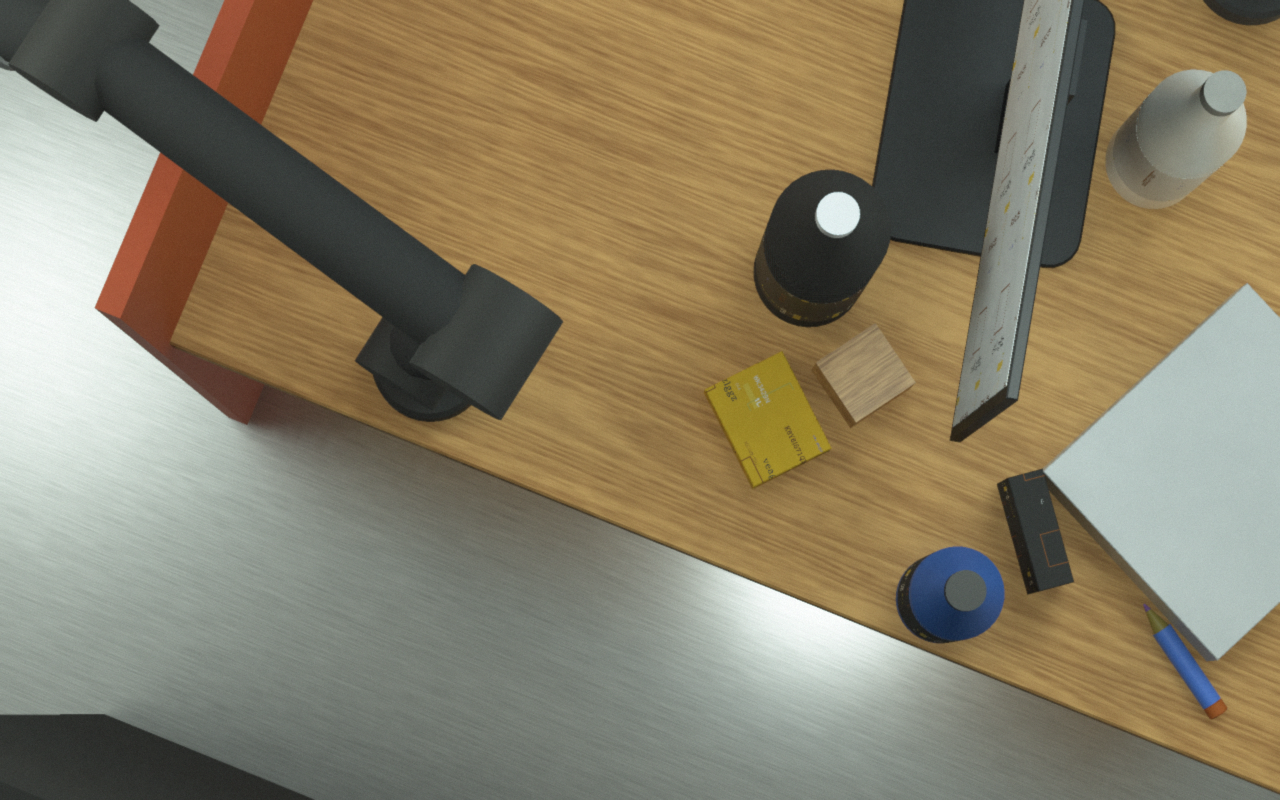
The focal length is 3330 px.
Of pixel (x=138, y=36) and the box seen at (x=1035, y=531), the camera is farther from the box seen at (x=1035, y=531).
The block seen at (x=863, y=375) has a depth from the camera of 2.57m.
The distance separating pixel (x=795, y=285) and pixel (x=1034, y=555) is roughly 0.30m.
